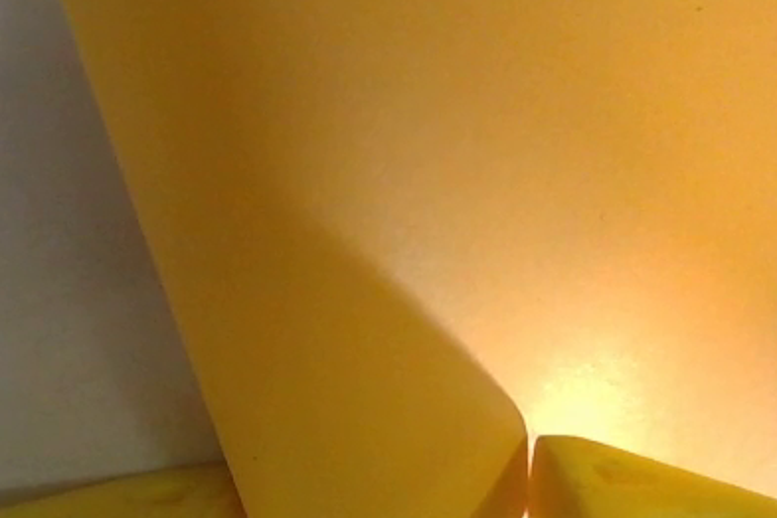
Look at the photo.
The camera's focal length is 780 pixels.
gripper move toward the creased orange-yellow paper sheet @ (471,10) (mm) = 9 to the right, 55 up, 3 forward
